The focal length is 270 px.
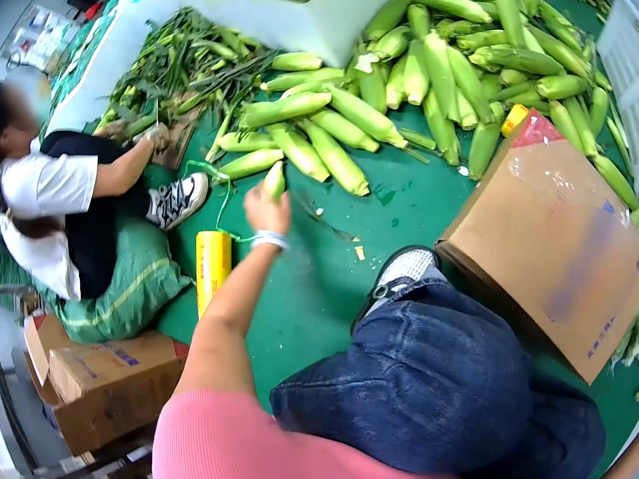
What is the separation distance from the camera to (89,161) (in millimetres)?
444

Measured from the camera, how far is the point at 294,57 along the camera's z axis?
24.63 inches

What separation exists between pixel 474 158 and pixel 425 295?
0.349 metres

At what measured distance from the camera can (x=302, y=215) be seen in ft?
2.176

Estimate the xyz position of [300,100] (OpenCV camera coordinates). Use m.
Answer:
(-0.044, -0.316, 0.557)

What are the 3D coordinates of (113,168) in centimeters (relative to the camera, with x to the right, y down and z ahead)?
(-49.9, -17.4, 49.5)

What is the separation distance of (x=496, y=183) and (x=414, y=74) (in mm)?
328

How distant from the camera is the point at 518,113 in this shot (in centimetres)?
43.0

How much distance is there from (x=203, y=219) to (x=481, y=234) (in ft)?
2.360

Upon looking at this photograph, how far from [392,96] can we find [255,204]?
0.400 m

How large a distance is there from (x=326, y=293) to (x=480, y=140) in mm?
506

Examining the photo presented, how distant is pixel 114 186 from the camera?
1.659ft

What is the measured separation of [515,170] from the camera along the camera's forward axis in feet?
1.073

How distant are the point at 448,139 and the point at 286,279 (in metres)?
0.514

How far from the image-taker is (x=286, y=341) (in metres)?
0.649

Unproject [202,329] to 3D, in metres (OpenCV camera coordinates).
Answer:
(-0.143, 0.110, 0.295)

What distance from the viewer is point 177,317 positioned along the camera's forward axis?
765 millimetres

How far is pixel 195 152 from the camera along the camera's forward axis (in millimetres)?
789
